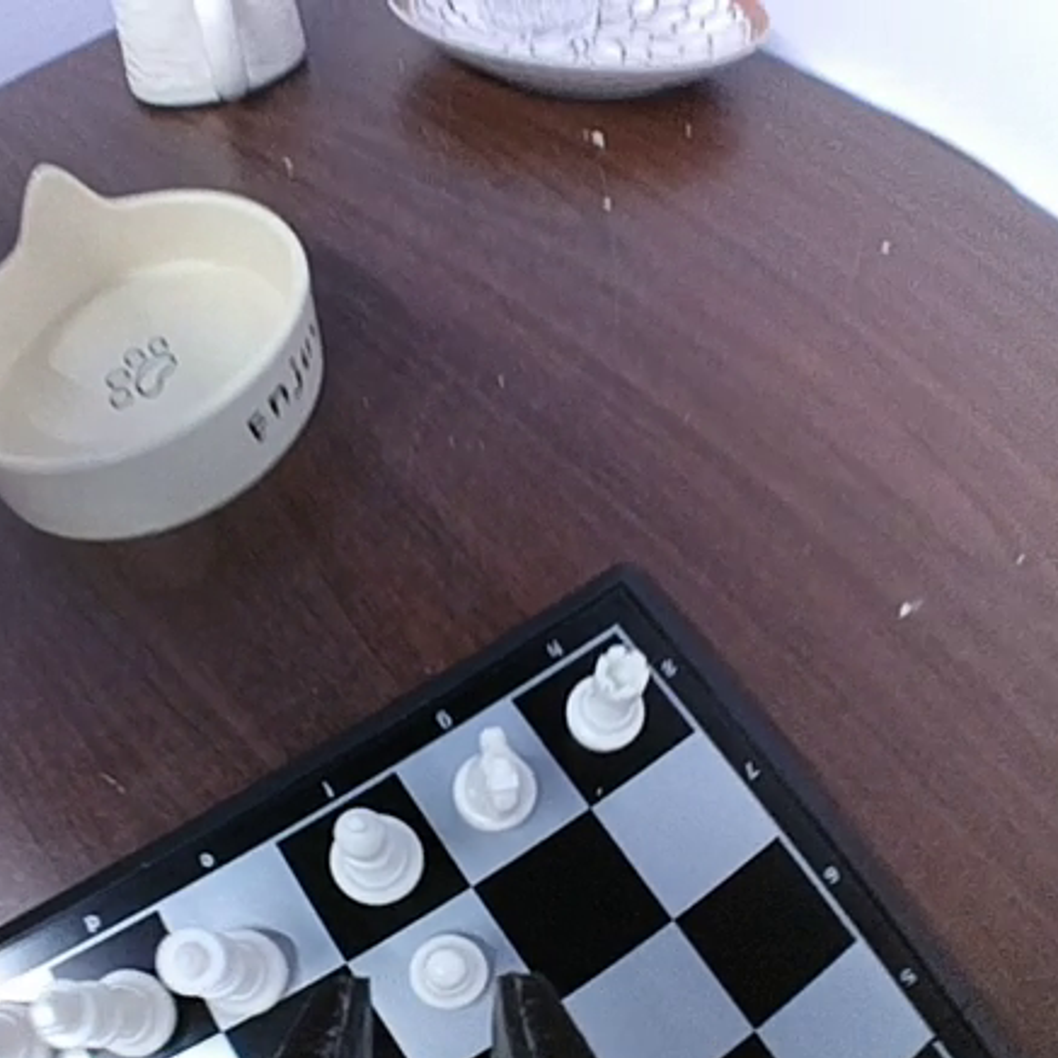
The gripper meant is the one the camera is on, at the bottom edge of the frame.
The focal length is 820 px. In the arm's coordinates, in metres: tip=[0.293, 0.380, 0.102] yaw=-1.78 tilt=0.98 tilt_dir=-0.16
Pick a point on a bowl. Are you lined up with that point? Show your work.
Bowl: at (124, 376)
Spot straight below the gripper: (457, 1023)
Error right in the picture ≈ -0.106 m
Error up in the picture ≈ 0.193 m
Picture right, in the arm's axes = (cos(yaw), sin(yaw)) = (cos(-1.78), sin(-1.78)) = (-0.208, -0.978)
Picture up, in the arm's axes = (-sin(yaw), cos(yaw)) = (0.978, -0.208)
Move = error right × picture right + error up × picture up = -0.106 × (-0.208, -0.978) + 0.193 × (0.978, -0.208) = (0.211, 0.064) m
Goal = tip + move = (0.293, 0.380) + (0.211, 0.064) = (0.504, 0.444) m
Distance to move = √(0.211² + 0.064²) = 0.220 m
Lined up (within 0.02 m)? 0.220 ≥ 0.02, so no
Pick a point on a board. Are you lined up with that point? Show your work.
Board: at (759, 1005)
Spot straight below the gripper: (457, 1023)
Error right in the picture ≈ 0.065 m
Error up in the picture ≈ -0.002 m
Picture right, in the arm's axes = (cos(yaw), sin(yaw)) = (cos(-1.78), sin(-1.78)) = (-0.208, -0.978)
Picture up, in the arm's axes = (-sin(yaw), cos(yaw)) = (0.978, -0.208)
Move = error right × picture right + error up × picture up = 0.065 × (-0.208, -0.978) + (-0.002) × (0.978, -0.208) = (-0.015, -0.063) m
Goal = tip + move = (0.293, 0.380) + (-0.015, -0.063) = (0.278, 0.317) m
Distance to move = √((-0.015)² + (-0.063)²) = 0.065 m
Lined up (within 0.02 m)? 0.065 ≥ 0.02, so no
